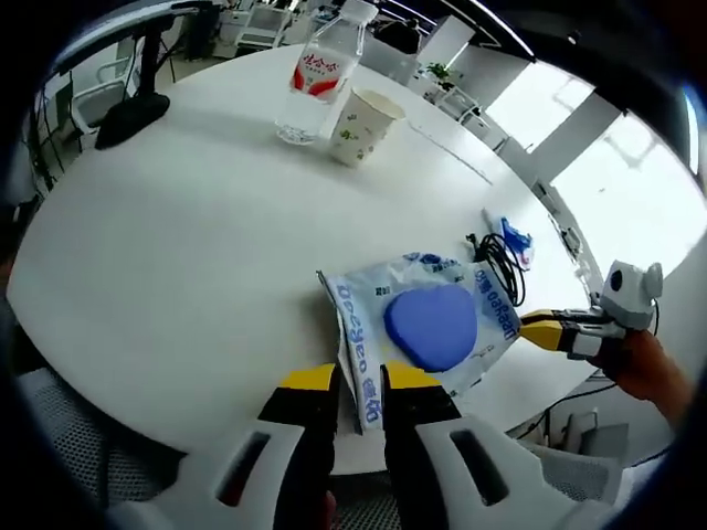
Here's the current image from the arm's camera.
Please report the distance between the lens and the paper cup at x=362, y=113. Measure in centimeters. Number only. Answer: 18.9
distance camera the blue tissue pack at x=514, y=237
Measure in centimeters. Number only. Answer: 36.0
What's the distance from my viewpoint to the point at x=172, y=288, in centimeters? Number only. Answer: 10.5
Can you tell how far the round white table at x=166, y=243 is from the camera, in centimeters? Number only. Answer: 11.4
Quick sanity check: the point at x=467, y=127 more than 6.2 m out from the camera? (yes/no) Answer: No
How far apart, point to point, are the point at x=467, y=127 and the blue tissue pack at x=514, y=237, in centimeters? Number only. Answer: 320.0
